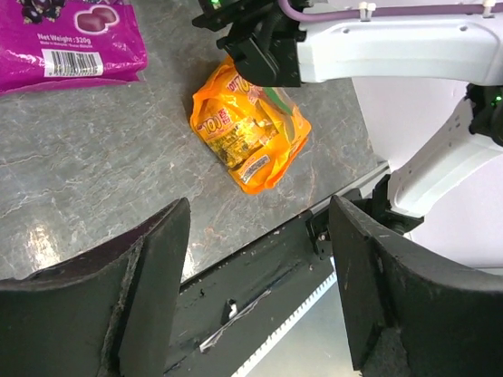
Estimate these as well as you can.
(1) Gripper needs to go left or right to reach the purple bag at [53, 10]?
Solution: left
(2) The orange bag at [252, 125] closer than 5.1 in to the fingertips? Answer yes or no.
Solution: no
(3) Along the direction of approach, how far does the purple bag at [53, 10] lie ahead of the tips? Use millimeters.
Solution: approximately 200 mm
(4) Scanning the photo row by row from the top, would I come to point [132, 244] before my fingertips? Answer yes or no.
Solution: no
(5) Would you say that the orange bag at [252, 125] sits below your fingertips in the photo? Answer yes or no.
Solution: no
